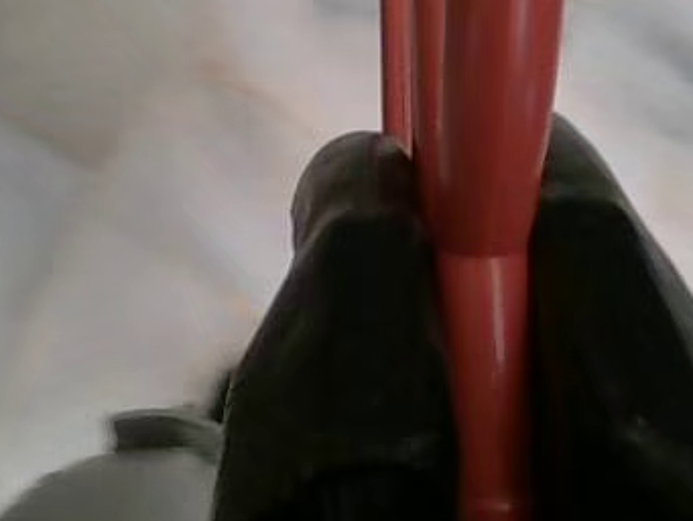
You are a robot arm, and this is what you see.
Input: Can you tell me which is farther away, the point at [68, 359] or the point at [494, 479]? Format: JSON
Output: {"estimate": "point at [68, 359]"}
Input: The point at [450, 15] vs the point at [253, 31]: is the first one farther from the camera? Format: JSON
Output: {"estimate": false}
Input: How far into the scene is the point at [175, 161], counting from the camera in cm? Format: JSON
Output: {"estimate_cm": 64.1}
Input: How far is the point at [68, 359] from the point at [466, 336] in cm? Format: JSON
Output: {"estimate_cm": 61.6}
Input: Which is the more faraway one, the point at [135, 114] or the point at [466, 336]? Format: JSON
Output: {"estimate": "point at [135, 114]"}
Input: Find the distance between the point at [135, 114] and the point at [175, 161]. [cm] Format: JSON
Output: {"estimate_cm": 5.1}
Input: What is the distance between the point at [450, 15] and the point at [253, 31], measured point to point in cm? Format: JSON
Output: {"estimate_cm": 61.5}
